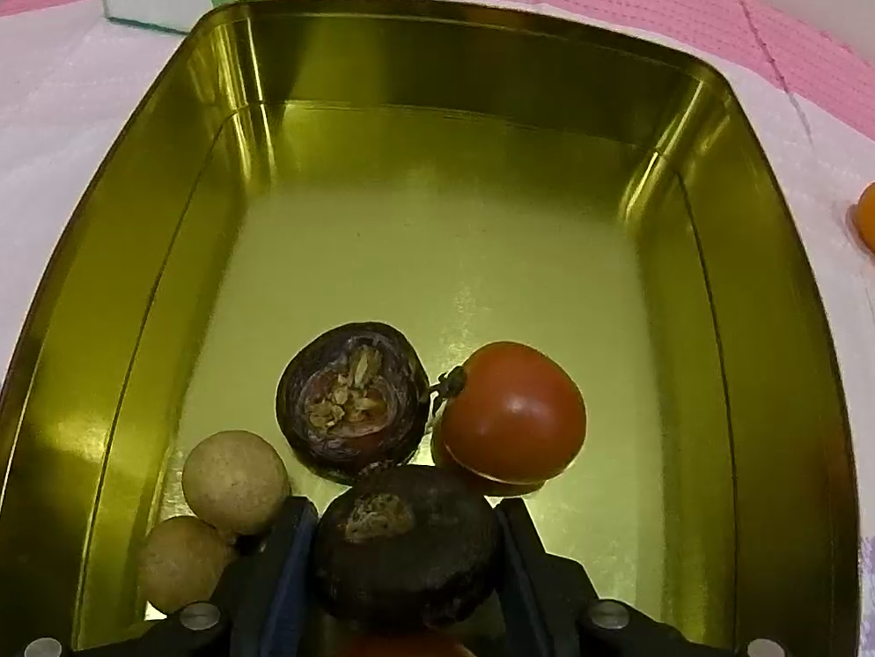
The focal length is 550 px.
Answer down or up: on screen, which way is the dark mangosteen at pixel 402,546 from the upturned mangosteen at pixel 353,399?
down
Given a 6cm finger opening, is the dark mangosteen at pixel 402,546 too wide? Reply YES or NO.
NO
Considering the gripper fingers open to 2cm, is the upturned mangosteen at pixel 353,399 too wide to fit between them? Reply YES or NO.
YES
